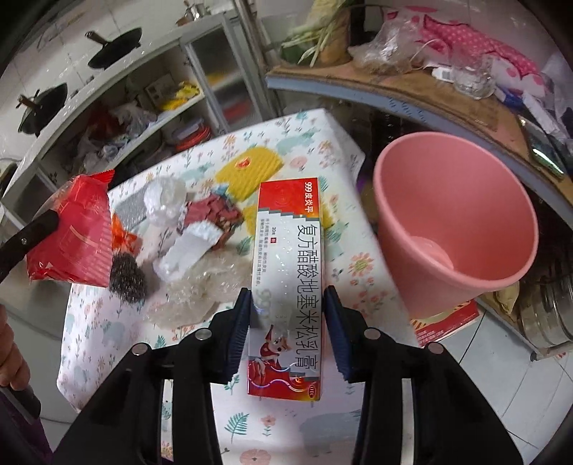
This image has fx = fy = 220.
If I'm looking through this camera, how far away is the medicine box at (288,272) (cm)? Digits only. 11.7
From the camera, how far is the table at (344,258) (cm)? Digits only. 18.3
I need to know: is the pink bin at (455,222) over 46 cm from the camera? No.
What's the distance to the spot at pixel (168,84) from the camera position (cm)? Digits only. 90.2
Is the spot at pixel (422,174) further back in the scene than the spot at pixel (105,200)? Yes.
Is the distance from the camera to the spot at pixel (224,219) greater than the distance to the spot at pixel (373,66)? No.
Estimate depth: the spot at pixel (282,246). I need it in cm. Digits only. 12.4
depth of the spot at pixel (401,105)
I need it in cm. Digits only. 28.8
